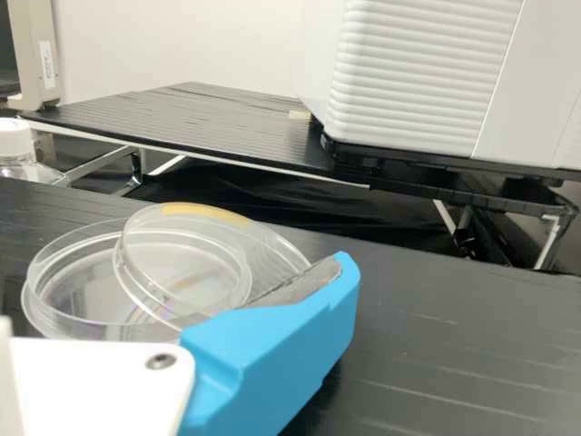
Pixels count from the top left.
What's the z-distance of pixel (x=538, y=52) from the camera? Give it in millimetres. 324 millimetres, roughly.
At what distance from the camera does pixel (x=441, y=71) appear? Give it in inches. Estimated at 13.0 inches.
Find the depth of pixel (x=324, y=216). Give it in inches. Looks like 34.2 inches.
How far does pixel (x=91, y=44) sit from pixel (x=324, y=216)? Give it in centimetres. ~97.2 centimetres
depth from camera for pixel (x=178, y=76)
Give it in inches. 50.4 inches or so.
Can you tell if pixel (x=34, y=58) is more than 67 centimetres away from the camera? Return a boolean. False
